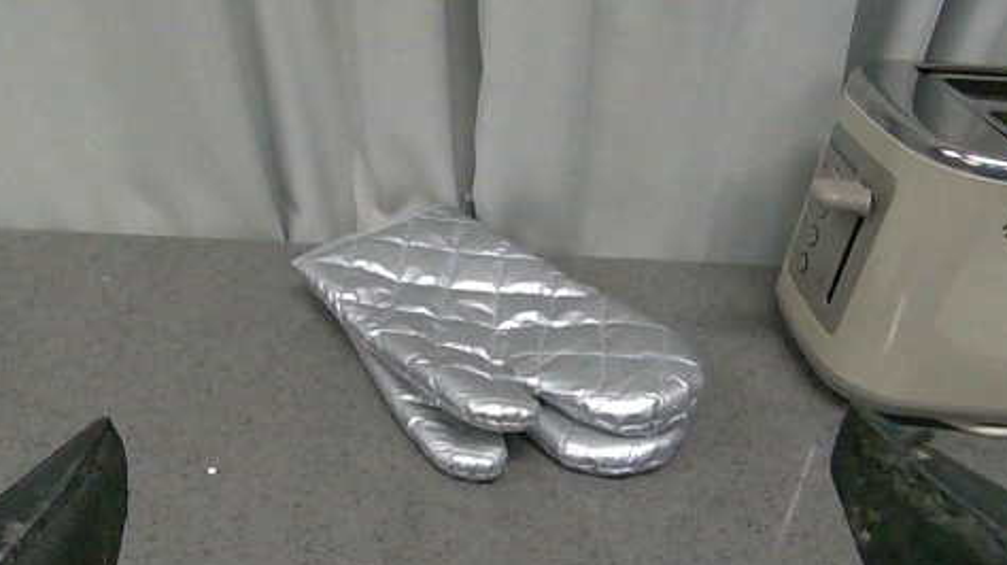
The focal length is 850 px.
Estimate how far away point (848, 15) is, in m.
0.577
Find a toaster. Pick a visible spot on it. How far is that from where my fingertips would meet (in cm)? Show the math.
Where the fingertips would meet: at (476, 436), depth ≈ 10.2 cm
Toaster: at (927, 264), depth ≈ 47.2 cm
Ahead = object depth − fingertip depth = 47.2 − 10.2 = 37.0 cm
Right of the fingertips ≈ 29.1 cm
Down from the fingertips ≈ -2.8 cm
Straight-line distance = √(ahead² + right² + down²) = √(37.0² + 29.1² + (-2.8)²) = 47.2 cm
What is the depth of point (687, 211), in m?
0.674
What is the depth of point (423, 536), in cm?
45.1
